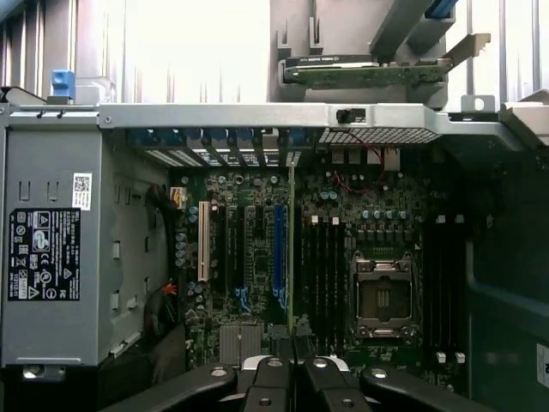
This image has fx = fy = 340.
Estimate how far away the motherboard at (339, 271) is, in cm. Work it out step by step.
True size ~ 29.9 cm
Opposite edges: (178, 274), (449, 269)
Size in the image = sqrt((449 - 178)**2 + (274 - 269)**2) = 271 px
Depth = focal length * true size / size in the image = 340 * 29.9 / 271 = 37.5 cm
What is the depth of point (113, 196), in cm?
25.6
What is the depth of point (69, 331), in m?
0.232
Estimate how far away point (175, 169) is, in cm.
38.1
